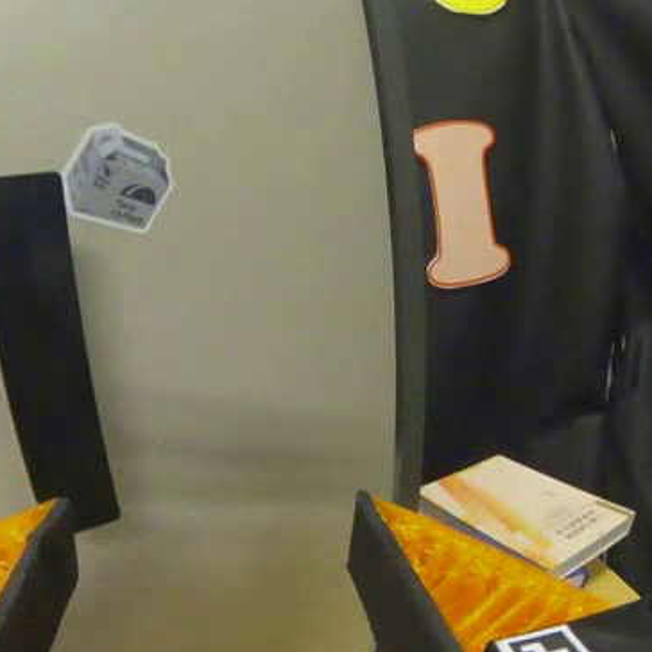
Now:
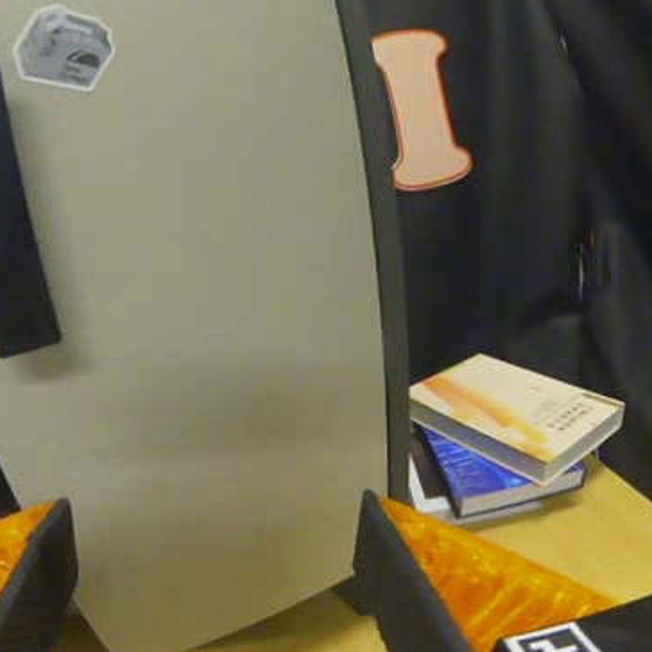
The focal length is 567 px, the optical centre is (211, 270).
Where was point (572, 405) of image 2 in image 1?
[583, 513]
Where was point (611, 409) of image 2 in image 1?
[621, 517]
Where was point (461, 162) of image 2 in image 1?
[499, 260]
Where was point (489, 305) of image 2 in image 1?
[513, 404]
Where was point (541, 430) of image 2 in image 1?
[549, 537]
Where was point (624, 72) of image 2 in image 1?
out of view
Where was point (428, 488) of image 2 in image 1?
hidden
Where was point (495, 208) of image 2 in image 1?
[529, 308]
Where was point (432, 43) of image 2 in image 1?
[480, 136]
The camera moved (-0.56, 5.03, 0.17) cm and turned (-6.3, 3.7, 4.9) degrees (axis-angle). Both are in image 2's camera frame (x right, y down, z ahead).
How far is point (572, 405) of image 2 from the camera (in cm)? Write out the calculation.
In image 1: (583, 513)
Lens distortion: too large to triangulate
Estimated depth ≈ 58.1 cm
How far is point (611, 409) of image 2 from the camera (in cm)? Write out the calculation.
In image 1: (621, 517)
Lens distortion: too large to triangulate
Estimated depth ≈ 54.7 cm
